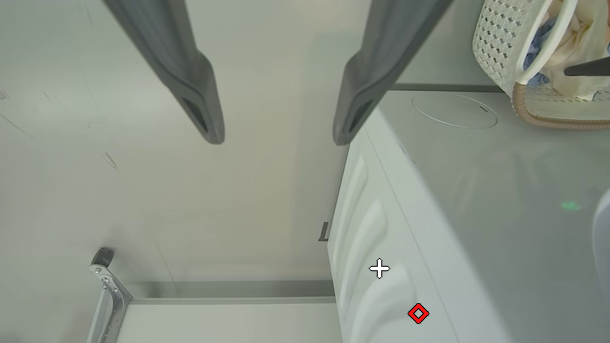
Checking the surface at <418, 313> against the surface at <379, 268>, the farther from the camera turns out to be the surface at <379, 268>.
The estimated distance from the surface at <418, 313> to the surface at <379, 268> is 3.8 inches.
